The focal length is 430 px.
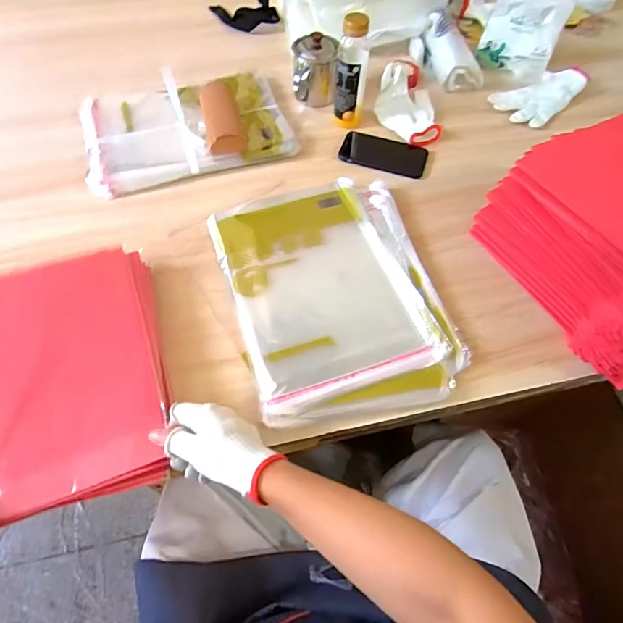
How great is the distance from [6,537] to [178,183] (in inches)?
42.20

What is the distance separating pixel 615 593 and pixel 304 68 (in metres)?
1.30

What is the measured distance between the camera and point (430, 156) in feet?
2.47

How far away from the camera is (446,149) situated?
765mm

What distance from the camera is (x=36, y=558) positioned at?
3.661 ft

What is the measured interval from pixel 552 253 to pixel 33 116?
928 millimetres

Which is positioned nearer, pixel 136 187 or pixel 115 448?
pixel 115 448

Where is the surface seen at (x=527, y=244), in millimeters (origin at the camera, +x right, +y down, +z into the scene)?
(303, -94, 601)

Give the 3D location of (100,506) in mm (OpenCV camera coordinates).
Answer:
(-580, 534, 1178)

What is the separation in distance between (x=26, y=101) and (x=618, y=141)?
1.00 m

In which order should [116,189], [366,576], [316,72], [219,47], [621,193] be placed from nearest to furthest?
[366,576], [621,193], [116,189], [316,72], [219,47]

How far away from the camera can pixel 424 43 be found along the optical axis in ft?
2.82

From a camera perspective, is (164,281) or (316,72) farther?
(316,72)

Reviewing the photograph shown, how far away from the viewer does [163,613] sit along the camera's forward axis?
1.593 feet

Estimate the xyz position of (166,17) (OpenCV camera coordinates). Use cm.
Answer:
(-31.9, -65.0, 94.7)

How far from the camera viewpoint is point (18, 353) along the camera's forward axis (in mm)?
477

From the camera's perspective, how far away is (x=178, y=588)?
498mm

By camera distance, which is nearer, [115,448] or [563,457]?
[115,448]

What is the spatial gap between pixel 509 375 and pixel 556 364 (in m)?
0.07

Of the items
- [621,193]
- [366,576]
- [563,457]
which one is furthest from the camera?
[563,457]

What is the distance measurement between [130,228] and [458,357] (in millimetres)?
519

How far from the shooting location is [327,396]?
527 mm

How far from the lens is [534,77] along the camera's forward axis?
830mm
